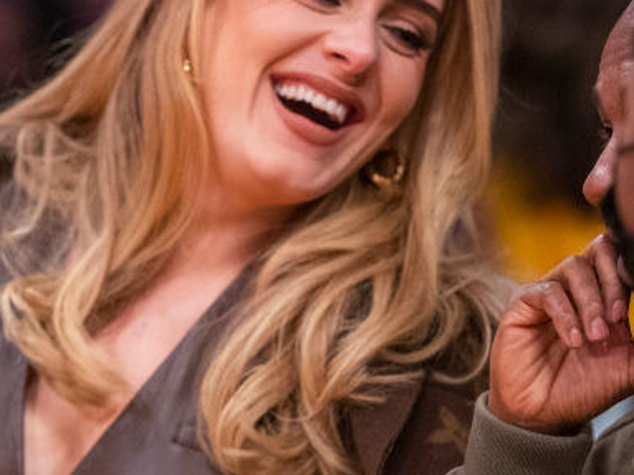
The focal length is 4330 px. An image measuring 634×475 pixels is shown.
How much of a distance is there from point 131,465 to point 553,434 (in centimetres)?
92

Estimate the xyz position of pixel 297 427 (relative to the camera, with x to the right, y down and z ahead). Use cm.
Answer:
(-2, 22, 503)

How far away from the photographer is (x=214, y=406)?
502 cm

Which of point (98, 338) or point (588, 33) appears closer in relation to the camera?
point (98, 338)

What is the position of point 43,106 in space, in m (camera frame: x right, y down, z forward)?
(-0.37, -0.18, 5.86)

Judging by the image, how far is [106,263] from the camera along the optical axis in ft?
17.7

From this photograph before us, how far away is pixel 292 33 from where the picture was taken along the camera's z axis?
5.26 meters

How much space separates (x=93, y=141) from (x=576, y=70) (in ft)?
6.42

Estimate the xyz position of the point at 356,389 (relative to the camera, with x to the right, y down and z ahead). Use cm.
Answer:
(5, 18, 502)

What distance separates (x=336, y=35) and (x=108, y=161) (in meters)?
0.52

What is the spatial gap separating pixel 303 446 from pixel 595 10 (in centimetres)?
290

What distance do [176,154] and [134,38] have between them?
0.30 m

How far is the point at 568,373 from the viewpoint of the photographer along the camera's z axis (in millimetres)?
4238

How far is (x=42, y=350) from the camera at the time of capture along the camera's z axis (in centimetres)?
519

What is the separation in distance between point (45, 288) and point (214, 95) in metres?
0.33

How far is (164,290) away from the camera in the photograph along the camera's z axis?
545cm

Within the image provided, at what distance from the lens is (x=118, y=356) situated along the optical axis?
5295mm

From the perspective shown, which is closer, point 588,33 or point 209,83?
point 209,83

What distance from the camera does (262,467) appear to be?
16.3 feet

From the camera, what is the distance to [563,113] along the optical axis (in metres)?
7.58

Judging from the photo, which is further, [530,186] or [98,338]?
[530,186]
